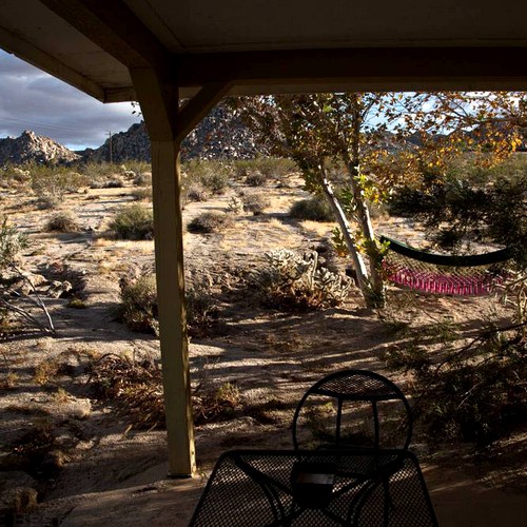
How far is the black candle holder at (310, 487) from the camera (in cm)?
171.8
